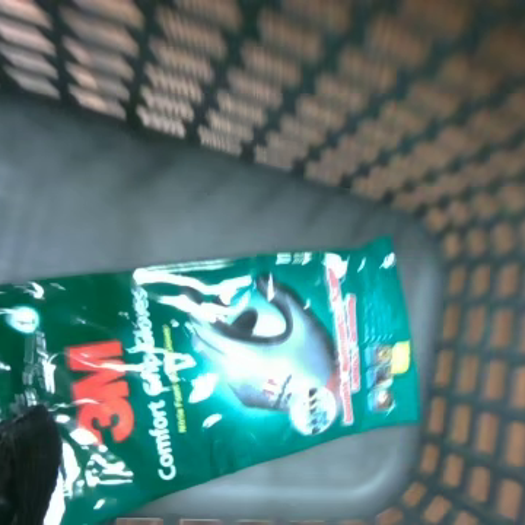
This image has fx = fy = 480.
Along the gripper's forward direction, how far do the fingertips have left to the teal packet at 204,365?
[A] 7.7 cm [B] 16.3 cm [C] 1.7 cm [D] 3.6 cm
[B] 16.3 cm
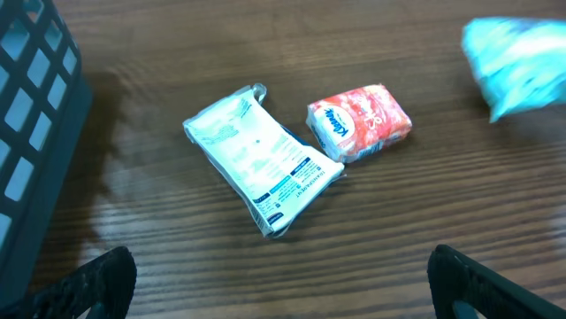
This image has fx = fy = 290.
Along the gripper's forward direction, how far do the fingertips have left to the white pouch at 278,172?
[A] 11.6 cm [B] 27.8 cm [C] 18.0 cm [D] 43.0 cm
[A] 11.6 cm
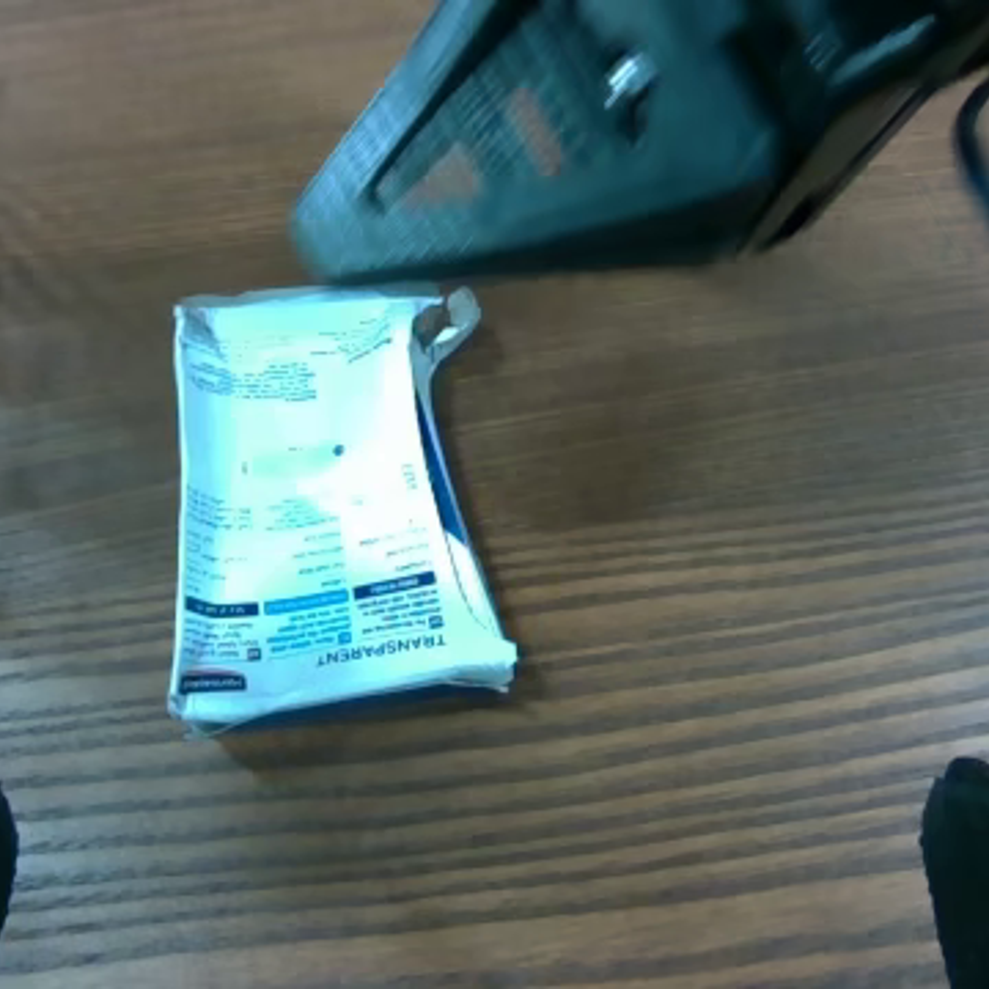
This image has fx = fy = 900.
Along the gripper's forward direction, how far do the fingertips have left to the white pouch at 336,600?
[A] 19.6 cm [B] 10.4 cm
[B] 10.4 cm
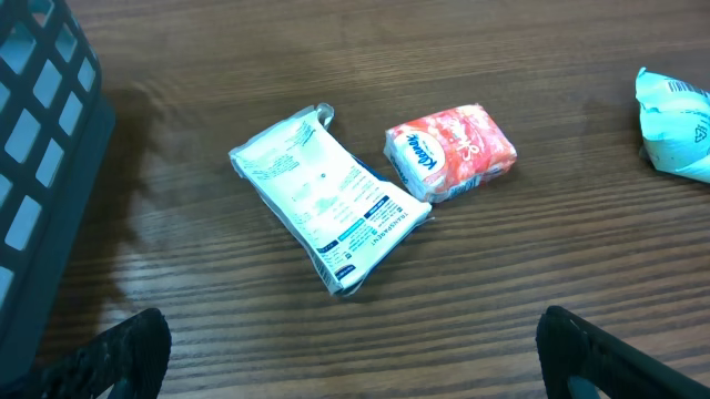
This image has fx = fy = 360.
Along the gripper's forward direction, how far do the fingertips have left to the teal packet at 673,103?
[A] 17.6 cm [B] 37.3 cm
[A] 17.6 cm
